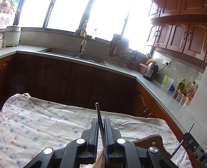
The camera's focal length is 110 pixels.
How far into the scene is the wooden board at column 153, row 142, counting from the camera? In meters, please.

0.138 meters

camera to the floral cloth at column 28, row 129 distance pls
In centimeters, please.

24.3 centimeters

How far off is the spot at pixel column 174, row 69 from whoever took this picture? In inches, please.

48.8 inches

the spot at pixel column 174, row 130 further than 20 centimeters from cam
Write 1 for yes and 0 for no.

1

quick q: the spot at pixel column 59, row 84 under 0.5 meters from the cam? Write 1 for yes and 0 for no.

0

